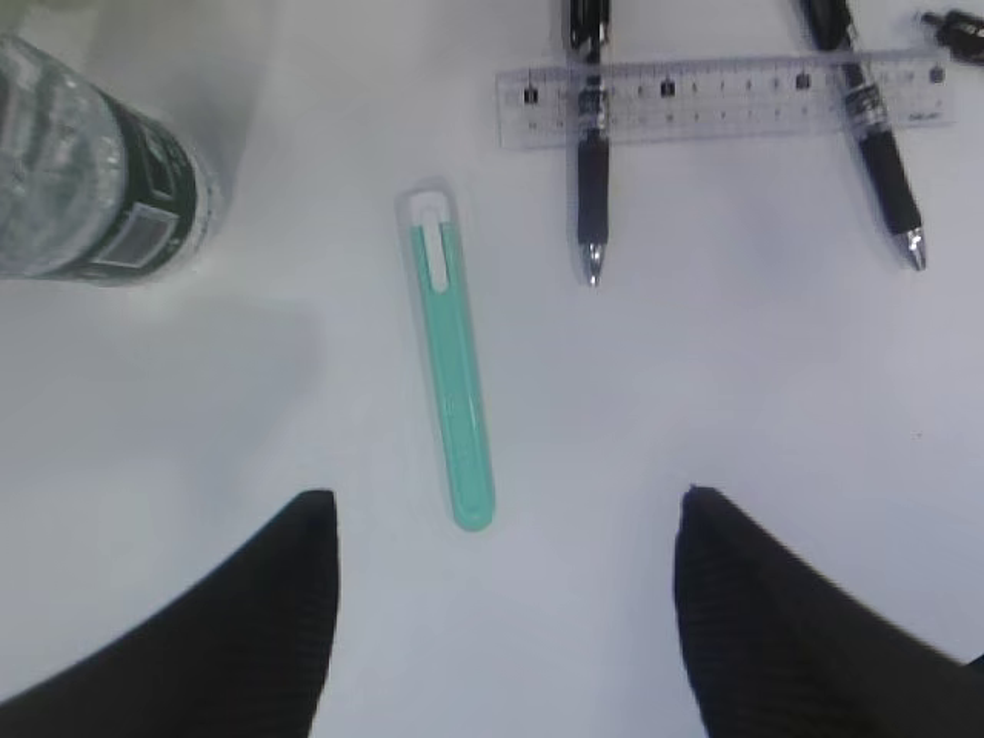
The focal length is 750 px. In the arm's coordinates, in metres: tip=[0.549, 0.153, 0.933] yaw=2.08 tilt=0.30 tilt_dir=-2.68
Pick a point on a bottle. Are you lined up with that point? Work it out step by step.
Bottle: pixel (108, 200)
Going straight down, the gripper lands at: (493, 399)
Gap right in the image: about -0.099 m
Gap up in the image: about 0.062 m
Image right, in the arm's axes = (cos(yaw), sin(yaw)) = (cos(2.08), sin(2.08)) = (-0.487, 0.873)
Image up, in the arm's axes = (-sin(yaw), cos(yaw)) = (-0.873, -0.487)
Move = gap right * image right + gap up * image up = -0.099 * (-0.487, 0.873) + 0.062 * (-0.873, -0.487) = (-0.006, -0.117) m
Target = tip + move = (0.549, 0.153) + (-0.006, -0.117) = (0.543, 0.036) m
Distance to move = sqrt((-0.006)^2 + (-0.117)^2) = 0.117 m
Lined up (within 0.02 m)? 0.117 >= 0.02, so no
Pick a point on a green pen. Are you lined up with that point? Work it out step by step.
Green pen: pixel (435, 242)
Going straight down, the gripper lands at: (493, 399)
Gap right in the image: about -0.022 m
Gap up in the image: about 0.059 m
Image right, in the arm's axes = (cos(yaw), sin(yaw)) = (cos(2.08), sin(2.08)) = (-0.487, 0.873)
Image up, in the arm's axes = (-sin(yaw), cos(yaw)) = (-0.873, -0.487)
Move = gap right * image right + gap up * image up = -0.022 * (-0.487, 0.873) + 0.059 * (-0.873, -0.487) = (-0.041, -0.048) m
Target = tip + move = (0.549, 0.153) + (-0.041, -0.048) = (0.508, 0.105) m
Distance to move = sqrt((-0.041)^2 + (-0.048)^2) = 0.063 m
Lined up (within 0.02 m)? 0.063 >= 0.02, so no
